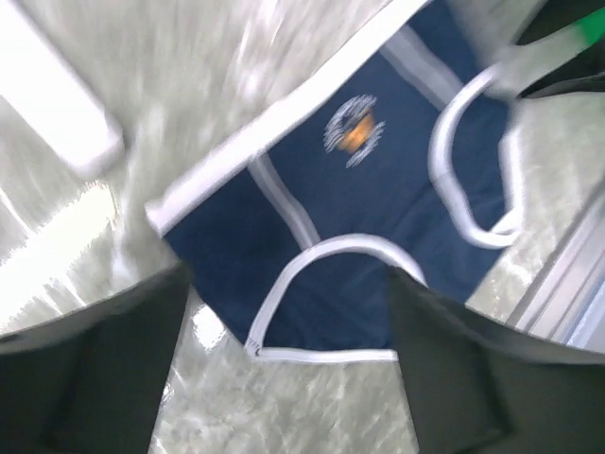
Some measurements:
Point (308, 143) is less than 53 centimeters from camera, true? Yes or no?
yes
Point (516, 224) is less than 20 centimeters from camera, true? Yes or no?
no
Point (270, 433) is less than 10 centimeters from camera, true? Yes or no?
no
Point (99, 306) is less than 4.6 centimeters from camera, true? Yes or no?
no
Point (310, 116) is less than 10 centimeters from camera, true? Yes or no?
no
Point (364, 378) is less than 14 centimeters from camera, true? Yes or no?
no
